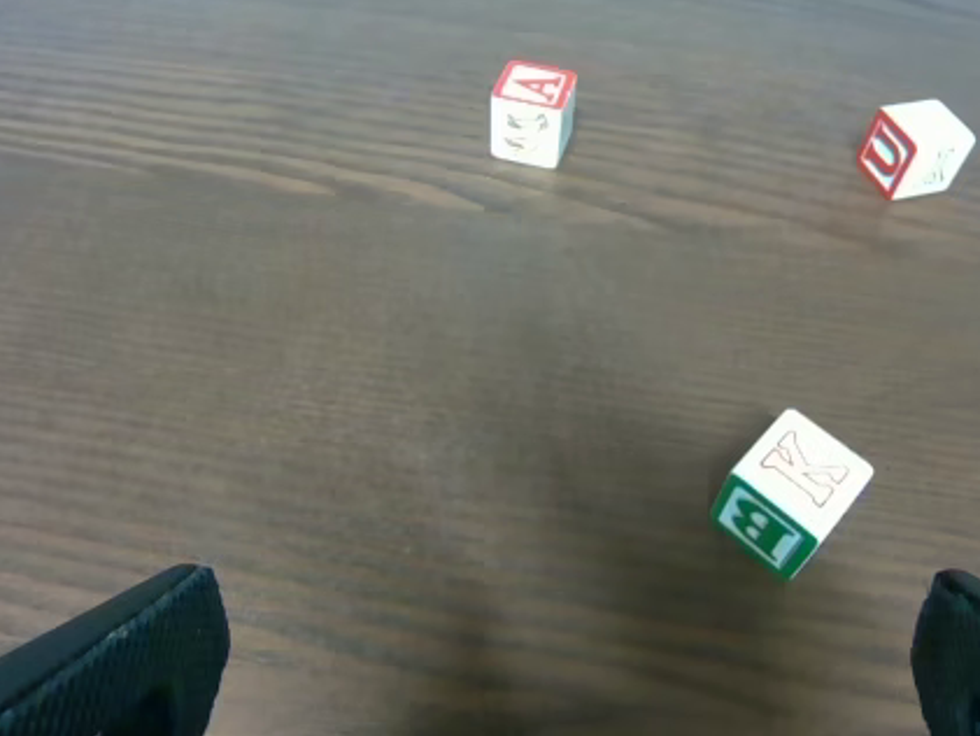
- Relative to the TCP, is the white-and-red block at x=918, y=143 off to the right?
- Yes
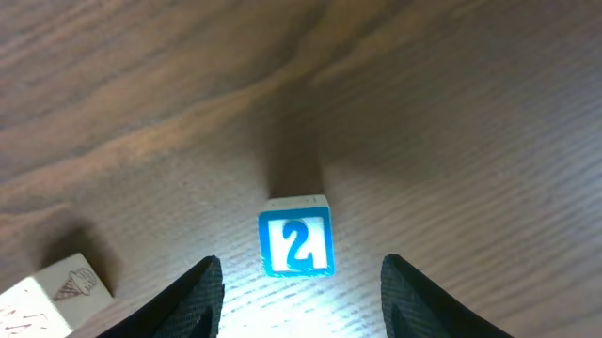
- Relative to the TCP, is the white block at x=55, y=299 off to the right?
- No
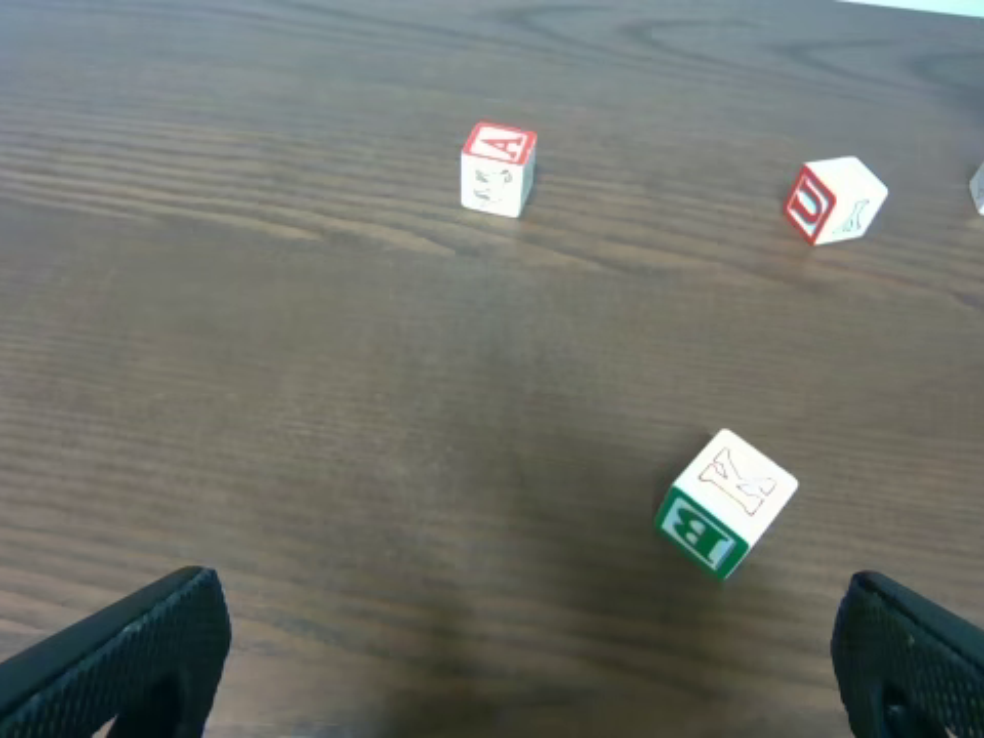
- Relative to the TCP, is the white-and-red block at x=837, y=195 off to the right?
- Yes
